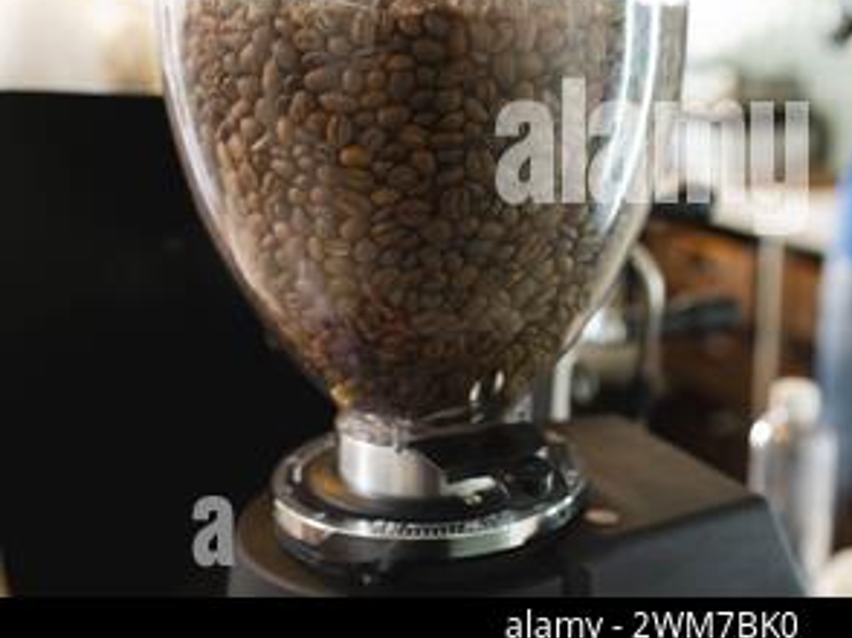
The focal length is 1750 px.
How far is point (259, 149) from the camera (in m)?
0.620
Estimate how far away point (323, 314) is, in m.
0.637
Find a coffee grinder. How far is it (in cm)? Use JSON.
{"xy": [439, 166], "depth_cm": 60.7}
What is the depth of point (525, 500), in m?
0.638
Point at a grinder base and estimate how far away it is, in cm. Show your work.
Position in the image: (583, 558)
Endpoints: (236, 569), (775, 523)
Size in pixels = sqrt((775 - 236)^2 + (569 - 523)^2) = 541 px
Actual size: about 20.1 cm
Distance from the camera = focal length * actual size / size in pixels = 1750 * 20.1 / 541 = 65.0 cm
